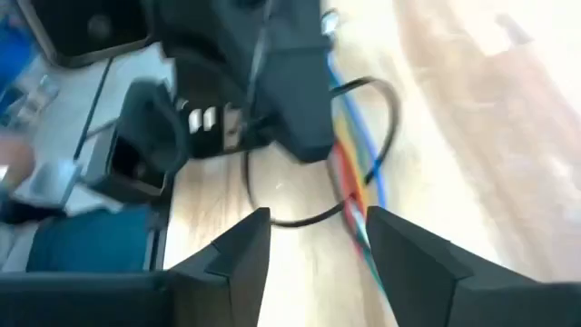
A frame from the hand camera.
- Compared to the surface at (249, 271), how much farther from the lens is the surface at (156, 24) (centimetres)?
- 5.9 centimeters
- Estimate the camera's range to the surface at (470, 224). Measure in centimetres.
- 12.9 centimeters
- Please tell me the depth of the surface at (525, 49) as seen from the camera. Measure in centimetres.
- 15.1 centimeters
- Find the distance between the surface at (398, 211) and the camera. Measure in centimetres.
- 14.6 centimeters
